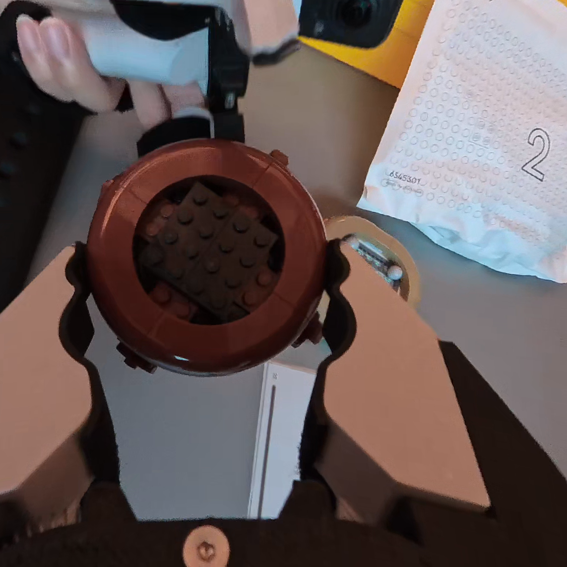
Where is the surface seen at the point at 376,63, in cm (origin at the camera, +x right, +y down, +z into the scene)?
(8.0, -20.8, 39.2)

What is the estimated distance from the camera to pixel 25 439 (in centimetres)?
6.1

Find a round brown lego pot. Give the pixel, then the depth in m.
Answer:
[206,257], 0.123 m

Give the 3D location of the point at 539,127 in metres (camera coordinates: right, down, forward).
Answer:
(0.196, -0.127, 0.360)

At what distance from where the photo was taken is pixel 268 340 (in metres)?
0.121

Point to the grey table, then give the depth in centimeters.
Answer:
(500,365), 37.4 centimeters

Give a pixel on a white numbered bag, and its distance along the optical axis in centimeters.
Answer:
(500,133), 34.0 centimeters

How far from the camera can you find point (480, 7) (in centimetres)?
31.6

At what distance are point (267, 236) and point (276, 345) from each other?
0.034 metres

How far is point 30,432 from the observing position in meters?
0.063

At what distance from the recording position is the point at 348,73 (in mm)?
395

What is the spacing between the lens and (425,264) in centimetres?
36.7

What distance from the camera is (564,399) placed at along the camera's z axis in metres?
0.401

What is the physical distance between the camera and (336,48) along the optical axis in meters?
0.376

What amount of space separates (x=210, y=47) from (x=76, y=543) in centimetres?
19.2
